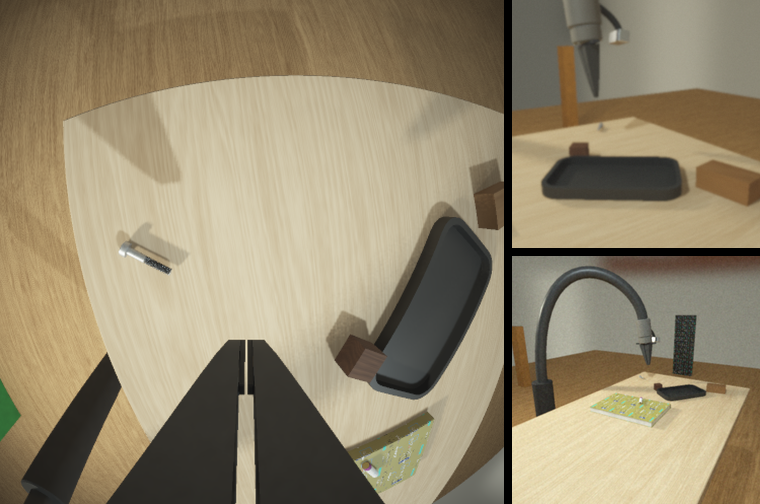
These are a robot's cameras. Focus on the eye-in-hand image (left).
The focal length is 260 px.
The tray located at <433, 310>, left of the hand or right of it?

Right.

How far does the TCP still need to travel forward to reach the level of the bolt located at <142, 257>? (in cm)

7.1 centimetres.

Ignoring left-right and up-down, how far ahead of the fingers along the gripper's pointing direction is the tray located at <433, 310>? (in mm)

100 millimetres.

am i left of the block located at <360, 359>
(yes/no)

Yes.

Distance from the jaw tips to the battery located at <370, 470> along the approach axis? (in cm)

5.5 centimetres.

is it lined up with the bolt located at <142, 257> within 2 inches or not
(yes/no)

No.

